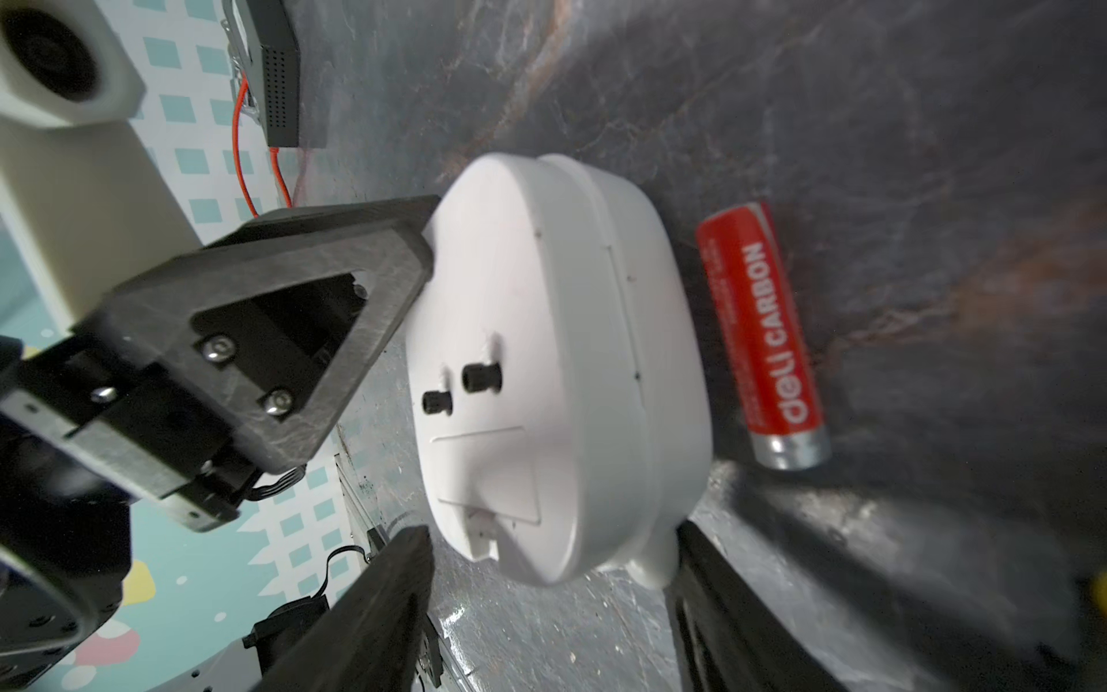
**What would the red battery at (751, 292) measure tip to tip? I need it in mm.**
It's 50 millimetres long.

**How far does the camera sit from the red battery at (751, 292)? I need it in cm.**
7.5 centimetres or so.

